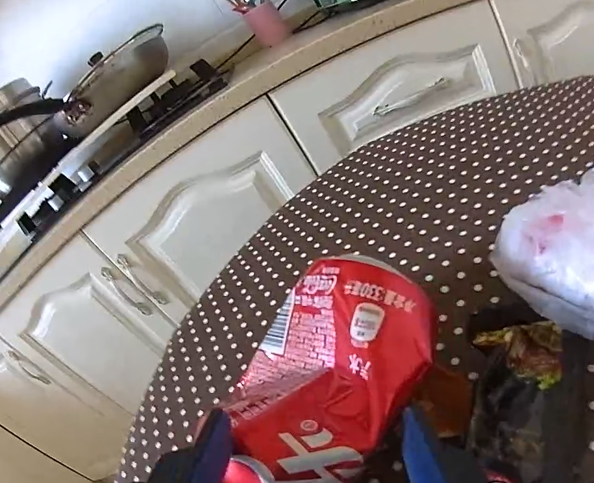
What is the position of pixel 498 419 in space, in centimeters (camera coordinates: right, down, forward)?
(7.1, 6.0, 11.7)

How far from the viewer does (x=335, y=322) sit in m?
0.133

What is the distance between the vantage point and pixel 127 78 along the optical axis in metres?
0.728

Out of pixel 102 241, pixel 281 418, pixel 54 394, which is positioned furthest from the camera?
pixel 54 394

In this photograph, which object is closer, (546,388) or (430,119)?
(546,388)

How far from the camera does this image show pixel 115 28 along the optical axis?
0.948 meters

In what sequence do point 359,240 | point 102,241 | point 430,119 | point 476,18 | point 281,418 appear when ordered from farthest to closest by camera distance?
point 102,241 → point 476,18 → point 430,119 → point 359,240 → point 281,418

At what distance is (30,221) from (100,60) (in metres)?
0.437

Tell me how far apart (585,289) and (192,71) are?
3.030 ft

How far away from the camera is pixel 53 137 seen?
2.828 ft

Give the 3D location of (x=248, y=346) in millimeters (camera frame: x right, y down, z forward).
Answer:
(-30, 63, 236)

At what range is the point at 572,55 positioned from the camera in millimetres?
570

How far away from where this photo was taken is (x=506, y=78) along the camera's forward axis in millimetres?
599

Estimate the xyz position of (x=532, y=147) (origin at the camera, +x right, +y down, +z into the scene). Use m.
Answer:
(0.163, -0.073, 0.243)

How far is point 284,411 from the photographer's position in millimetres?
112

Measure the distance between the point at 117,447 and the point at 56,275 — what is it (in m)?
0.662

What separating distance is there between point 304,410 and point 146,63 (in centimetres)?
84.2

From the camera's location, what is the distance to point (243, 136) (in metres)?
0.621

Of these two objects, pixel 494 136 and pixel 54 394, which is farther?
pixel 54 394

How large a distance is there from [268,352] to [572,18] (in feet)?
2.639

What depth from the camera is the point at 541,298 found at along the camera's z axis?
0.136 meters

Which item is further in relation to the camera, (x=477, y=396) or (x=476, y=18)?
(x=476, y=18)

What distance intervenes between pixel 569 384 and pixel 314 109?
564 mm
